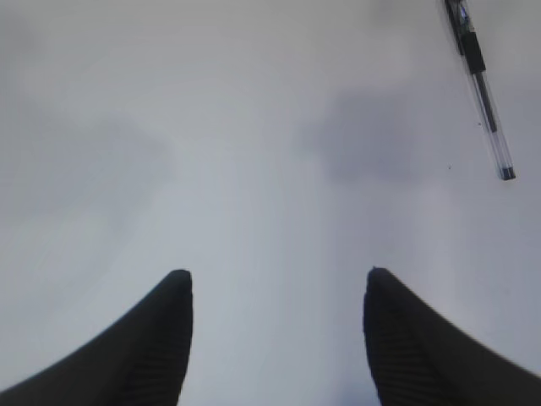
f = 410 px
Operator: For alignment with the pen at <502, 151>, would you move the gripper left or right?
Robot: Right, as far as I can tell.
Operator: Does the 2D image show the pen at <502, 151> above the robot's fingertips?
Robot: Yes.
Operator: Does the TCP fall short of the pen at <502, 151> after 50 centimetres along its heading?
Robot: no
